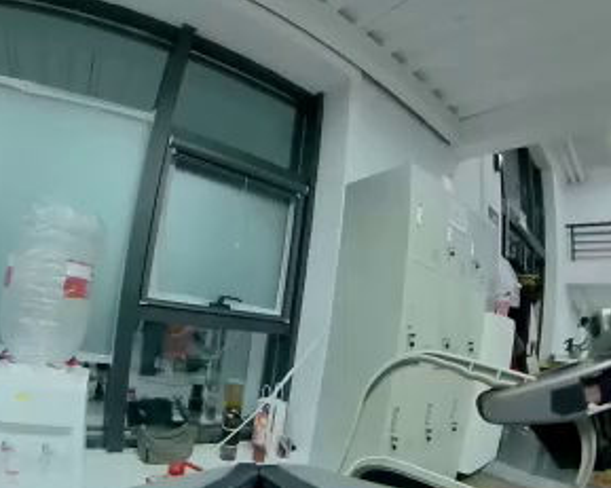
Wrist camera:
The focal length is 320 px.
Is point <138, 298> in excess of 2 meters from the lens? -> no
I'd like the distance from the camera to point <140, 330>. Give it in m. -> 1.416 meters
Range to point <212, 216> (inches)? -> 64.7 inches
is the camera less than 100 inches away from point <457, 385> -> yes
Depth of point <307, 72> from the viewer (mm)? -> 1994 millimeters
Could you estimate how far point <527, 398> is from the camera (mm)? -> 192 millimeters
